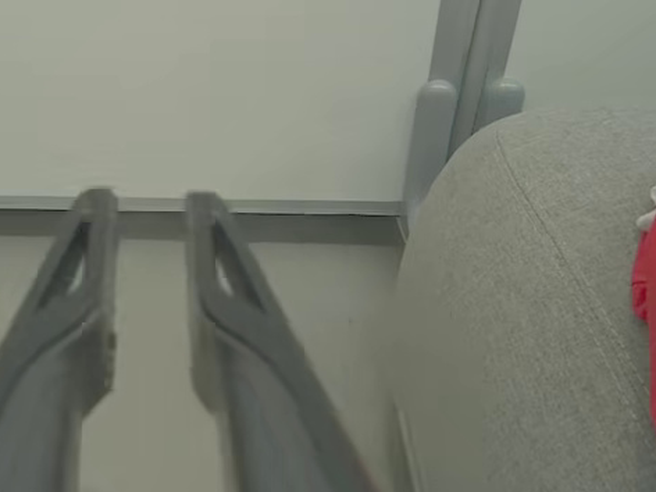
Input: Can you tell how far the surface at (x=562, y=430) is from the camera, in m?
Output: 0.347 m
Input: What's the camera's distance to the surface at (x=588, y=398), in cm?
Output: 34.4 cm
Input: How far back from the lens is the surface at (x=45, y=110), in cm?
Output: 73.3 cm
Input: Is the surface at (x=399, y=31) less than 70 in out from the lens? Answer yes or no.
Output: yes
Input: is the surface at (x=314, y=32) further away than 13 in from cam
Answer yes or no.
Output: yes
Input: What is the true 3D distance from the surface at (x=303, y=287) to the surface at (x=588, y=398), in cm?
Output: 51.7 cm
